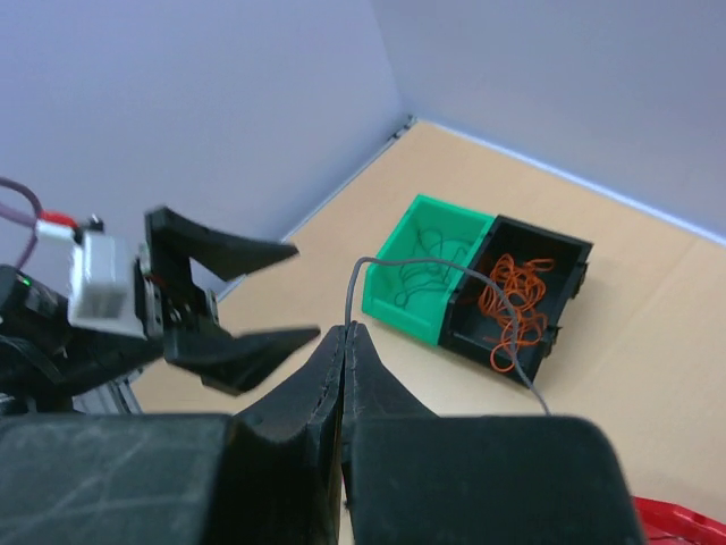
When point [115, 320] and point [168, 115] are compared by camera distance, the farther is point [168, 115].
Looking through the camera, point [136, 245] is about 67.3 cm away.
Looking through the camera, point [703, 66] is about 42.2 cm away.
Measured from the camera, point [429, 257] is 66.9 cm away.
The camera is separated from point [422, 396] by 56.5 cm.
